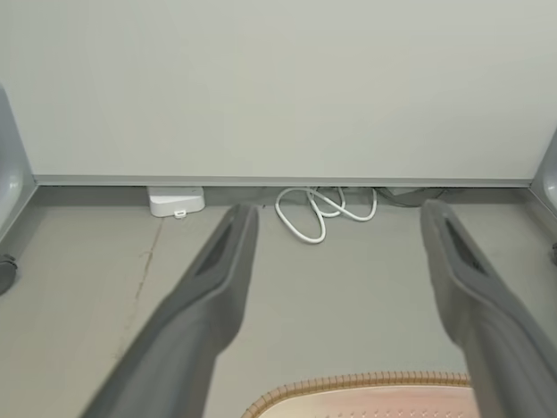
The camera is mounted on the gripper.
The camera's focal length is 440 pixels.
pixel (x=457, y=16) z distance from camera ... 0.607 meters.
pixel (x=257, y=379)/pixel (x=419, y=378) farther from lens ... Pixel (x=257, y=379).
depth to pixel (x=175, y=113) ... 0.706 meters.
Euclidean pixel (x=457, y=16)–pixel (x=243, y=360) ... 0.583 meters.
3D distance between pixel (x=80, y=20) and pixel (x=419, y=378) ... 0.612 meters.
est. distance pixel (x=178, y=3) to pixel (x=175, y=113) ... 0.170 meters.
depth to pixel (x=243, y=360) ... 0.605 meters.
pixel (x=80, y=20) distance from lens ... 0.612 meters.
